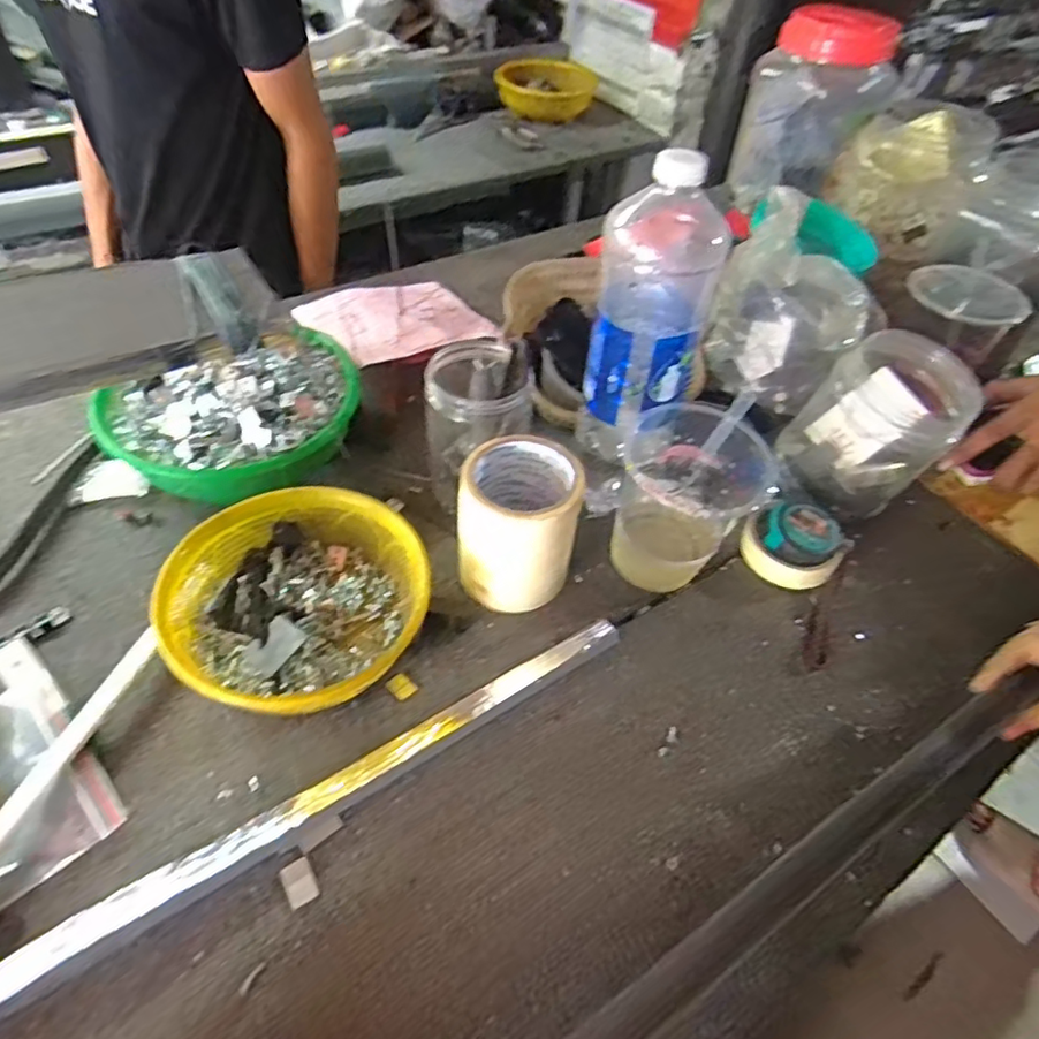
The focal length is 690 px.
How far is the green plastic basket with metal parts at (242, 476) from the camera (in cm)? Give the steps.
Edge pixels: (102, 453), (360, 376)
Physical span ≈ 25.1 cm
Apparent span = sqrt((360 - 102)^2 + (453 - 376)^2) = 269 px
Distance = focal length * physical span / apparent span = 690 * 25.1 / 269 = 64.4 cm
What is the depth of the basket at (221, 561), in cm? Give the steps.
Edge pixels: (149, 600), (431, 600)
Physical span ≈ 21.4 cm
Apparent span = 431 - 149 = 282 px
Distance = focal length * physical span / apparent span = 690 * 21.4 / 282 = 52.4 cm
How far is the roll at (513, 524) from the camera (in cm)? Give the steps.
Edge pixels: (520, 434), (520, 614)
Physical span ≈ 14.5 cm
Apparent span = 614 - 434 = 180 px
Distance = focal length * physical span / apparent span = 690 * 14.5 / 180 = 55.6 cm
